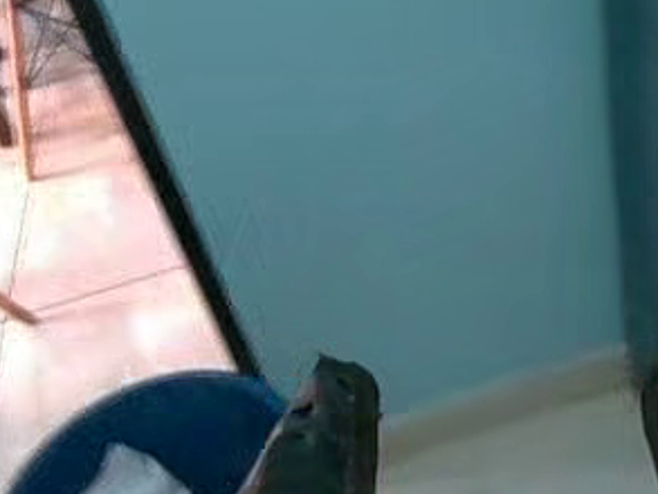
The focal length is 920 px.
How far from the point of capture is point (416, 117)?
846 millimetres

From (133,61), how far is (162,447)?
382mm

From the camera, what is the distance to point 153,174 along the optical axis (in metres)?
0.85

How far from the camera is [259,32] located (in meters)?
0.78

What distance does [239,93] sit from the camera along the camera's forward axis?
2.659ft

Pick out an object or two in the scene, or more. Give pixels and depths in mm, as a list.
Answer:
- bin (140, 465): 914 mm

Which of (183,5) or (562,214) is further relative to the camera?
(562,214)

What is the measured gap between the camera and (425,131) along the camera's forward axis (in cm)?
85.4

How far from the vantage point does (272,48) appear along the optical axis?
2.588 ft

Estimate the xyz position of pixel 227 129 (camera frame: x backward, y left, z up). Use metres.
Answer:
(-0.828, 0.087, 0.103)

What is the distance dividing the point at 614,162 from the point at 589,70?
0.11 meters

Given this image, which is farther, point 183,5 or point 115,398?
point 115,398

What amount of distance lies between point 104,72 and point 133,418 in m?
0.34

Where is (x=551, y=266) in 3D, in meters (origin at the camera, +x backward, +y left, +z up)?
(-0.969, -0.240, -0.020)

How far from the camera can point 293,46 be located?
79.2cm

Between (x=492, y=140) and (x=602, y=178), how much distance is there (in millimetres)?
132

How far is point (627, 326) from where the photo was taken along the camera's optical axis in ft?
3.40
